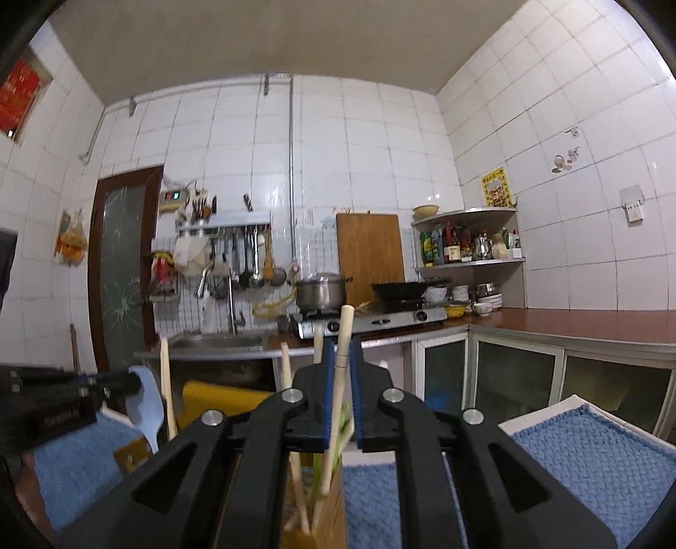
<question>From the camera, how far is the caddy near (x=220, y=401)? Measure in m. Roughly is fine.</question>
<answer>0.16</answer>
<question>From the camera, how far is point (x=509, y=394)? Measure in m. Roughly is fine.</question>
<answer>0.87</answer>
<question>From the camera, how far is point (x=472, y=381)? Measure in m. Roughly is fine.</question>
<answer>1.08</answer>
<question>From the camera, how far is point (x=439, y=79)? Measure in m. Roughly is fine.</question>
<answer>1.69</answer>
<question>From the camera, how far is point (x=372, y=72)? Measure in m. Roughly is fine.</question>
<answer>1.66</answer>
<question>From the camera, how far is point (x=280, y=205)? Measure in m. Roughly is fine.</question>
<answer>1.54</answer>
